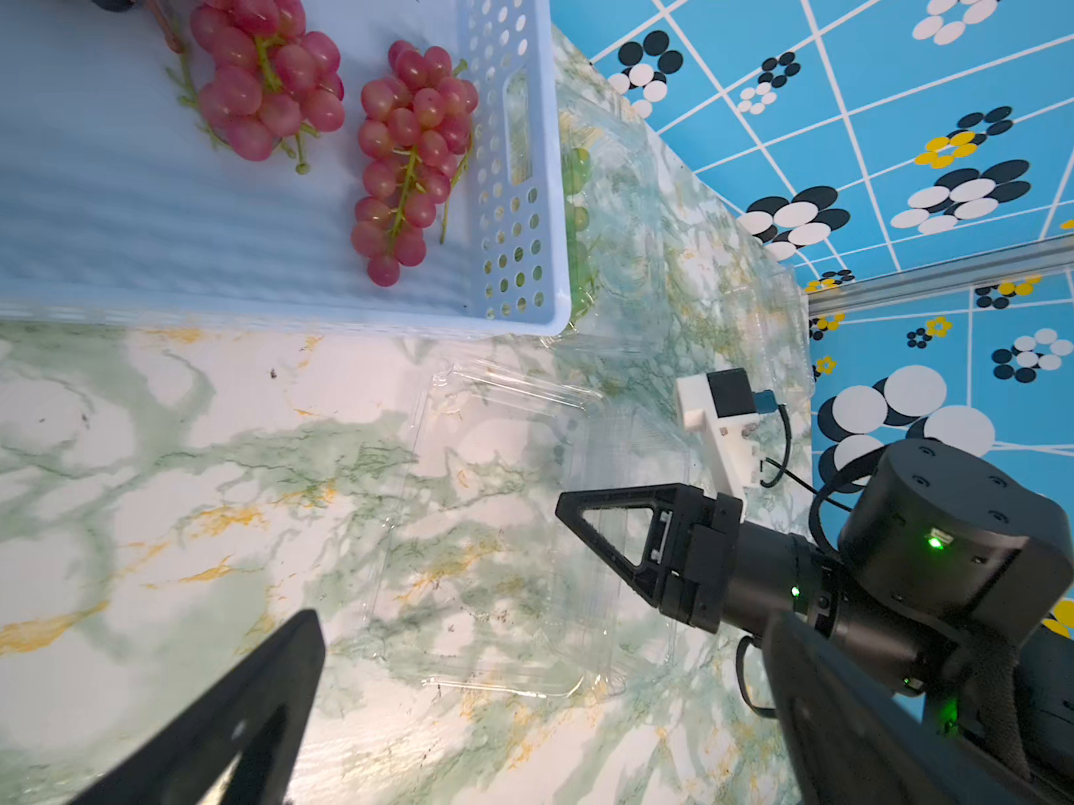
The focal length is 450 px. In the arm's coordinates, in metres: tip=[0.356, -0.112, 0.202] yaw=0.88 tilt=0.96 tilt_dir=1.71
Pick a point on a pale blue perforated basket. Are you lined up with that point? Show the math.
Pale blue perforated basket: pixel (59, 202)
Spot straight below the gripper: (279, 539)
Error right in the image ≈ -0.095 m
Error up in the image ≈ 0.133 m
Image right, in the arm's axes = (cos(yaw), sin(yaw)) = (cos(0.88), sin(0.88)) = (0.637, 0.771)
Image up, in the arm's axes = (-sin(yaw), cos(yaw)) = (-0.771, 0.637)
Move = error right × image right + error up × image up = -0.095 × (0.637, 0.771) + 0.133 × (-0.771, 0.637) = (-0.163, 0.011) m
New position = tip + move = (0.356, -0.112) + (-0.163, 0.011) = (0.193, -0.101) m
Distance to move = √((-0.163)² + 0.011²) = 0.163 m
Lined up (within 0.02 m)? 0.163 ≥ 0.02, so no
